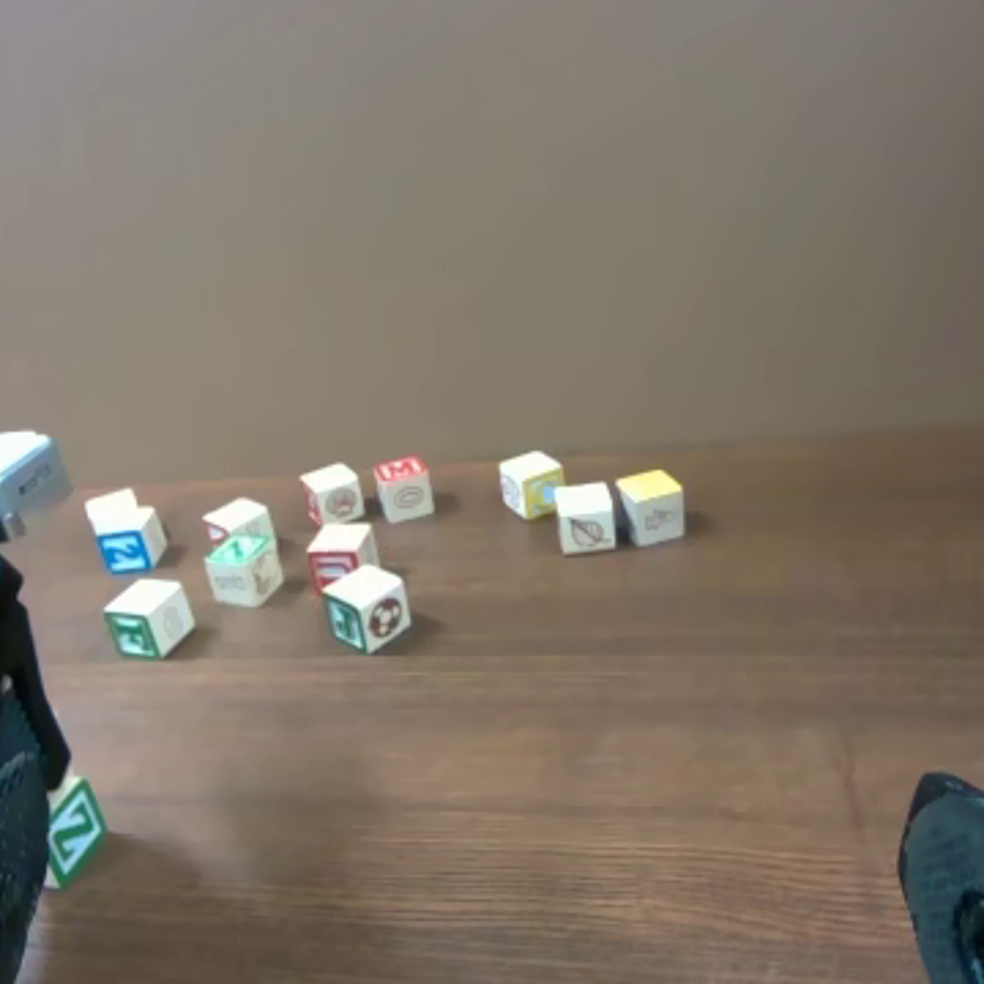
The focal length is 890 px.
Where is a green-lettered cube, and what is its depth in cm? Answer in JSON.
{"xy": [77, 826], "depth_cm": 33.7}
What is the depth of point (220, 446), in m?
0.675
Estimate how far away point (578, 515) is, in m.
0.497
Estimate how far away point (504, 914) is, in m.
0.298
